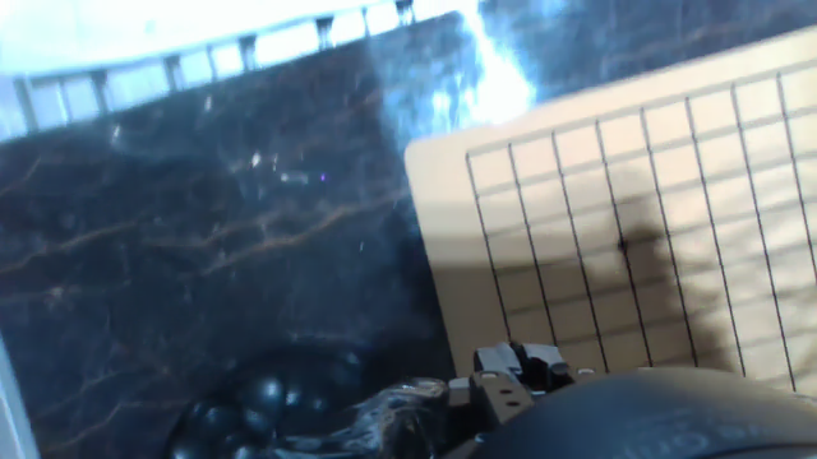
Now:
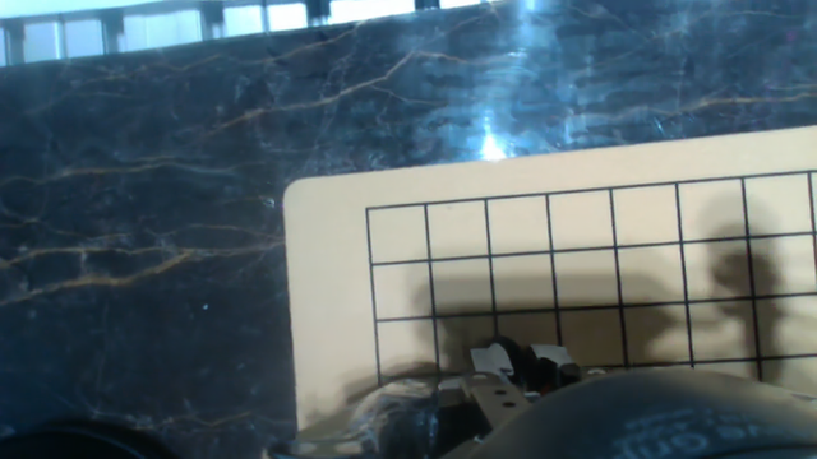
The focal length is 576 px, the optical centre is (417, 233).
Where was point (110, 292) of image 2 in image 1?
[289, 248]
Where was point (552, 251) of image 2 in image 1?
[606, 160]
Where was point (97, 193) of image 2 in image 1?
[264, 177]
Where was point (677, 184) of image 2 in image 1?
[688, 96]
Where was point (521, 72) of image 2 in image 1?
[562, 32]
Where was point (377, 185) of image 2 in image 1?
[472, 135]
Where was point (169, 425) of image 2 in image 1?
[349, 338]
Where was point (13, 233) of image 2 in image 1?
[205, 219]
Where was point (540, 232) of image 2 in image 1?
[596, 148]
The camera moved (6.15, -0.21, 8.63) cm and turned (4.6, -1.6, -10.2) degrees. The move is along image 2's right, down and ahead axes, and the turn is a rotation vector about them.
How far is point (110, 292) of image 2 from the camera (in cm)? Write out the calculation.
Same point in image 1: (289, 248)
Lens distortion: small
With the camera's turn undone = (289, 248) rotated by (-4.6, 1.6, 10.2) degrees = (301, 273)
Disparity in x = 301 - 110 = 191 px
Pixels from centre = 301 - 417 = -116 px
Depth = (focal length × move right - pixels from centre × move ahead) / disparity = (576 × 6.15 - (-116) × 8.63) / 191 = (3542.4 - (-1001.08)) / 191 = 4543.48 / 191 = 23.8 cm
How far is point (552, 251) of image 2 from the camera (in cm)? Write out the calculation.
Same point in image 1: (606, 160)
Lens distortion: small
With the camera's turn undone = (606, 160) rotated by (-4.6, 1.6, 10.2) degrees = (629, 242)
Disparity in x = 629 - 552 = 77 px
Pixels from centre = 629 - 417 = 212 px
Depth = (focal length × move right - pixels from centre × move ahead) / disparity = (576 × 6.15 - 212 × 8.63) / 77 = (3542.4 - 1829.56) / 77 = 1712.84 / 77 = 22.2 cm
